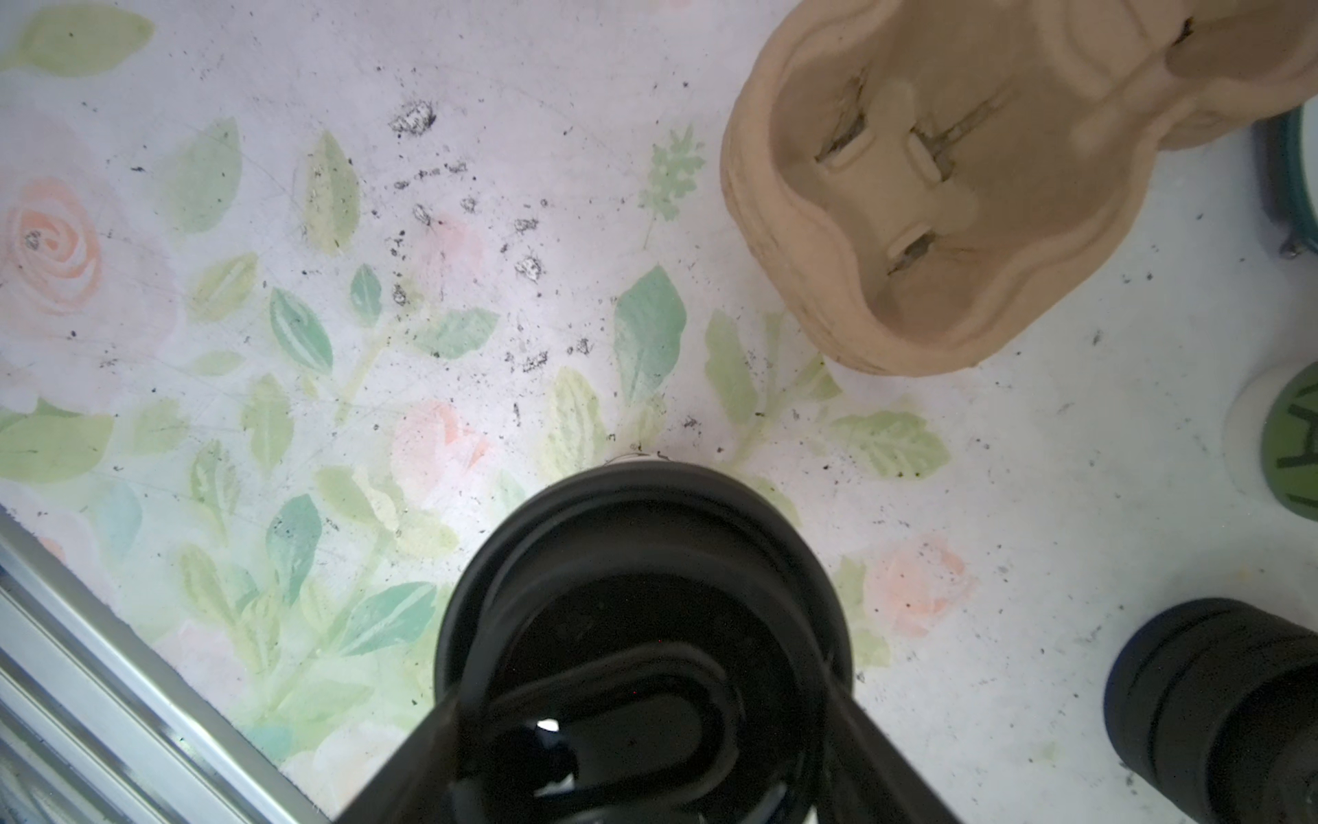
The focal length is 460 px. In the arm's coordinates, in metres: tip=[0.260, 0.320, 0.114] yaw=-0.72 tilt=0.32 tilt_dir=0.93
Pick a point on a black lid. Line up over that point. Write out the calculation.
Black lid: pixel (642, 564)
Where the gripper would land: (641, 700)
Gap right in the image ≈ 0.001 m
Gap up in the image ≈ 0.031 m
Image right, in the arm's axes = (cos(yaw), sin(yaw)) = (cos(-0.72), sin(-0.72)) = (0.752, -0.659)
Image up, in the arm's axes = (-sin(yaw), cos(yaw)) = (0.659, 0.752)
Move = gap right × image right + gap up × image up = 0.001 × (0.752, -0.659) + 0.031 × (0.659, 0.752) = (0.021, 0.023) m
New position = tip + move = (0.260, 0.320) + (0.021, 0.023) = (0.281, 0.343) m
Length of the move = √(0.021² + 0.023²) = 0.031 m
Lined up before moving (within 0.02 m)? 0.031 ≥ 0.02, so no
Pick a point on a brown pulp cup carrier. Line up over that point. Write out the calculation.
Brown pulp cup carrier: pixel (927, 179)
Where the gripper would land: (641, 700)
Gap right in the image ≈ 0.100 m
Gap up in the image ≈ 0.124 m
Image right, in the arm's axes = (cos(yaw), sin(yaw)) = (cos(-0.72), sin(-0.72)) = (0.752, -0.659)
Image up, in the arm's axes = (-sin(yaw), cos(yaw)) = (0.659, 0.752)
Move = gap right × image right + gap up × image up = 0.100 × (0.752, -0.659) + 0.124 × (0.659, 0.752) = (0.157, 0.027) m
New position = tip + move = (0.260, 0.320) + (0.157, 0.027) = (0.417, 0.347) m
Length of the move = √(0.157² + 0.027²) = 0.159 m
Lined up before moving (within 0.02 m)? 0.159 ≥ 0.02, so no
